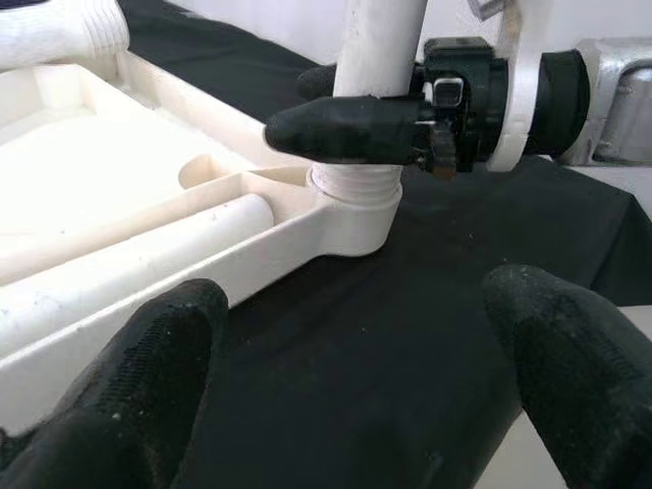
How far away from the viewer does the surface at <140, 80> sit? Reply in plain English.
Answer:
The surface at <140, 80> sits 37.7 centimetres from the camera.
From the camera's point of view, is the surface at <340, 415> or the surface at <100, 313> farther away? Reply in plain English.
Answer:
As for the surface at <100, 313> and the surface at <340, 415>, the farther away is the surface at <340, 415>.
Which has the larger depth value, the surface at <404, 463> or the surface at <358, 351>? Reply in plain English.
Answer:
Of the surface at <404, 463> and the surface at <358, 351>, the one sitting further away is the surface at <358, 351>.
